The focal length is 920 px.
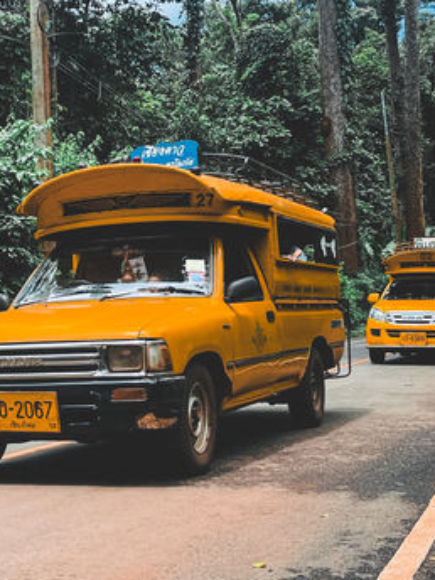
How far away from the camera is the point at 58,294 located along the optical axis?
7.56 metres

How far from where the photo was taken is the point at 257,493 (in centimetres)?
629

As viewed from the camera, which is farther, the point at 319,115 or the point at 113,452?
the point at 319,115

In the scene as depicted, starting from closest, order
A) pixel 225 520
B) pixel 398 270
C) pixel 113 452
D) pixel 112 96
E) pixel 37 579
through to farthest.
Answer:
pixel 37 579
pixel 225 520
pixel 113 452
pixel 398 270
pixel 112 96

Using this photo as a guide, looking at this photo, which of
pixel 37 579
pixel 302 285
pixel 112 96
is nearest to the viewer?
pixel 37 579

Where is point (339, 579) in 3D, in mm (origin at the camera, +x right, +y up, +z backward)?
(550, -1321, -4349)

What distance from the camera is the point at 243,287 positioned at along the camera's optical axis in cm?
753

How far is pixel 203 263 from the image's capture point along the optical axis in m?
7.61

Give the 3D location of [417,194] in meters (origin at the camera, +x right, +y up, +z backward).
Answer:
(6.51, 3.16, -31.01)

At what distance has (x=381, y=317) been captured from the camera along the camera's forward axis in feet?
62.7

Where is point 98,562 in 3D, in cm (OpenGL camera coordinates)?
(-59, -133, -452)

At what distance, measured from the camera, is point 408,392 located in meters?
13.3

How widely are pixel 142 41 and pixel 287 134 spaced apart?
5.42 m

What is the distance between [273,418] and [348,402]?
1.99m

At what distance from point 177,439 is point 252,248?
7.95ft

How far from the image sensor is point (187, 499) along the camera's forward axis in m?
6.03

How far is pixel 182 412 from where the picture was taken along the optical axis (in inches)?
257

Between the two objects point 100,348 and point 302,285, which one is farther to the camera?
point 302,285

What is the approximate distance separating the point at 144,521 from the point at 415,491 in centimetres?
200

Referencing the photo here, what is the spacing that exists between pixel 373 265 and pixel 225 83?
8188mm

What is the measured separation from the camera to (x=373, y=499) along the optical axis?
611cm

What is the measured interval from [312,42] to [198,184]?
28.3m

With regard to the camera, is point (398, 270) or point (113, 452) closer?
point (113, 452)
